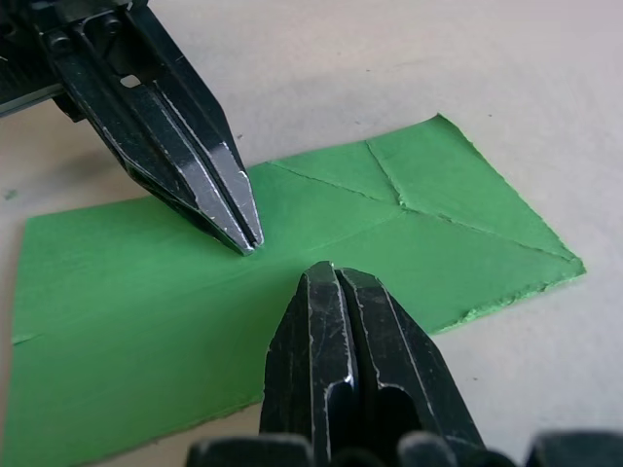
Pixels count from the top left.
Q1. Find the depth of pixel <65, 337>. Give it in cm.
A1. 9.5

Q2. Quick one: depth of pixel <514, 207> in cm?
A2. 11.8

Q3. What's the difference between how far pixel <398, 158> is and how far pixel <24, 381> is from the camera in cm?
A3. 4.2

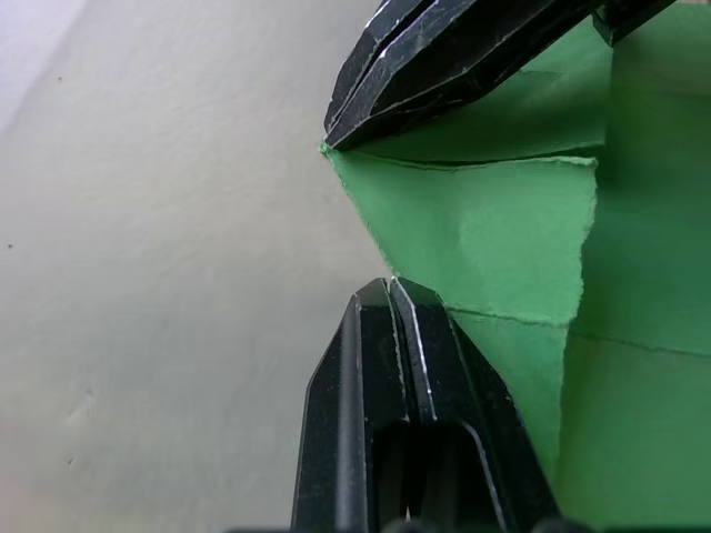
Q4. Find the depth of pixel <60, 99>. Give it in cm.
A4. 13.9

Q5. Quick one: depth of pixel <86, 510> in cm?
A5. 8.9

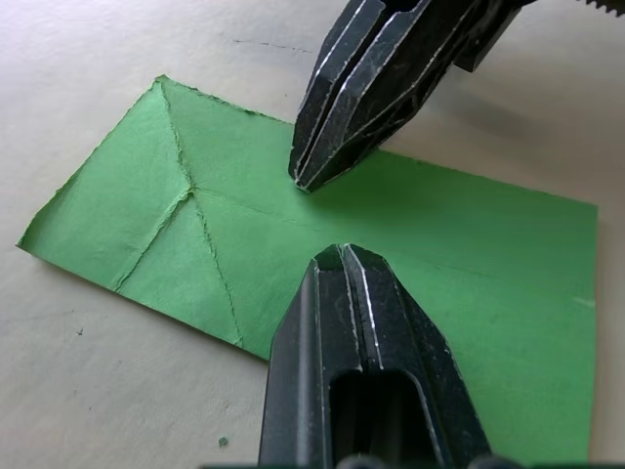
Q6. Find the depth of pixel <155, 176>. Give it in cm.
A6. 11.0

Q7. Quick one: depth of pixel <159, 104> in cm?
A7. 12.7

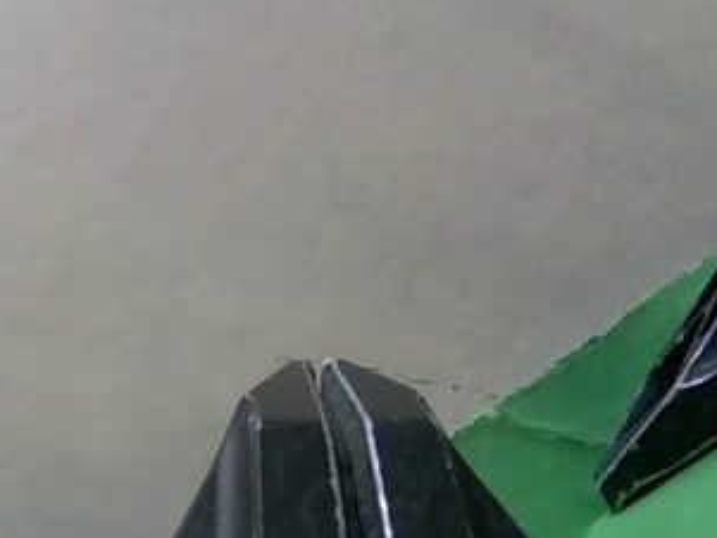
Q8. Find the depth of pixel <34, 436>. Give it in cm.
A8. 10.3

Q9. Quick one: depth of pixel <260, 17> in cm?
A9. 14.5

